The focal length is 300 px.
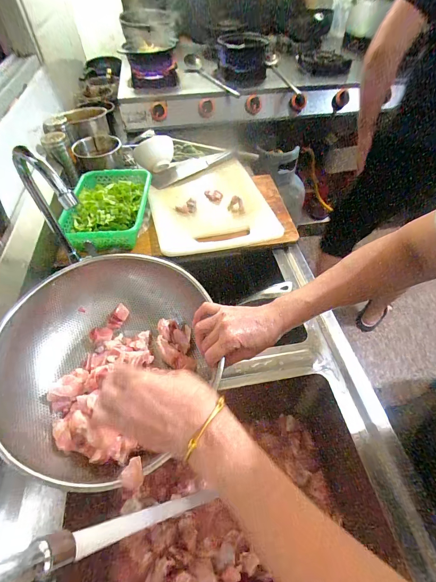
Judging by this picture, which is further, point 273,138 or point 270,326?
point 273,138

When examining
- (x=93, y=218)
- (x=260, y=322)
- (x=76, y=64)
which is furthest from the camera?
(x=76, y=64)

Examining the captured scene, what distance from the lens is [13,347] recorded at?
462 millimetres

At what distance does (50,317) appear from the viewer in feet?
1.633

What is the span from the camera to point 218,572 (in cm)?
49.6

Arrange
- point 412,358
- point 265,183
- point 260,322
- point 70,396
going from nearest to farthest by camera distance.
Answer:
1. point 260,322
2. point 70,396
3. point 265,183
4. point 412,358

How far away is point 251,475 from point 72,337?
39.3 cm

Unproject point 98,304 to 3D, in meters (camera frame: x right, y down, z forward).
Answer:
(-0.212, 0.024, 0.529)

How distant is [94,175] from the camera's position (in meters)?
0.779

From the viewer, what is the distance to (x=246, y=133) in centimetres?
120.0

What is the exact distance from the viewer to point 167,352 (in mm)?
493

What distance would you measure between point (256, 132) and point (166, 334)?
101.2 cm

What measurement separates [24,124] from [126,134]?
376 millimetres

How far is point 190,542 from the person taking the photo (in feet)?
1.717

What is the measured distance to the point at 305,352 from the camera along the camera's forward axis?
532mm

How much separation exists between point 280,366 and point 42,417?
0.382 metres

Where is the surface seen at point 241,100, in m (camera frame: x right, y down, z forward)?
(0.085, -0.697, 1.089)

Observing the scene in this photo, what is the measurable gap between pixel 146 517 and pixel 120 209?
2.023 ft

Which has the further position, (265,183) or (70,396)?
(265,183)

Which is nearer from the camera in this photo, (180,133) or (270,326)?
(270,326)

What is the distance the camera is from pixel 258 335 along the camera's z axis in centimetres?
41.1

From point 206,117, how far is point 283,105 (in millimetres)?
309

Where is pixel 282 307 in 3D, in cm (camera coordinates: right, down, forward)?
(9.0, 2.4, 42.0)
